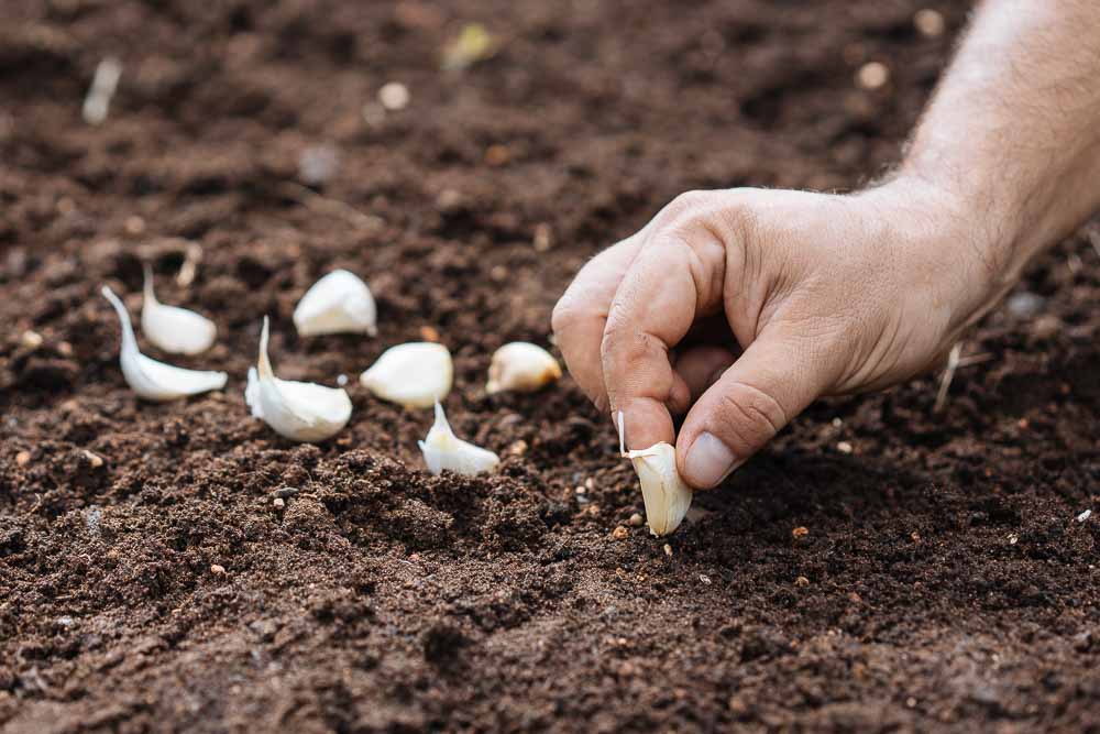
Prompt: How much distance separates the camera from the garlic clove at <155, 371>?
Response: 18.8 inches

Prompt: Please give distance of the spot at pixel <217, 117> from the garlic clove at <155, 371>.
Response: 7.7 inches

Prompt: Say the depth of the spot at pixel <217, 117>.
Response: 25.3 inches

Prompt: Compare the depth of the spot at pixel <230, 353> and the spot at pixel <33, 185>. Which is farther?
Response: the spot at pixel <33, 185>

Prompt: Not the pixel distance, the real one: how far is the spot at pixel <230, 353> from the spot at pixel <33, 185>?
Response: 5.7 inches

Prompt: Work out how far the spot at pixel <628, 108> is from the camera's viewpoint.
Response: 25.2 inches

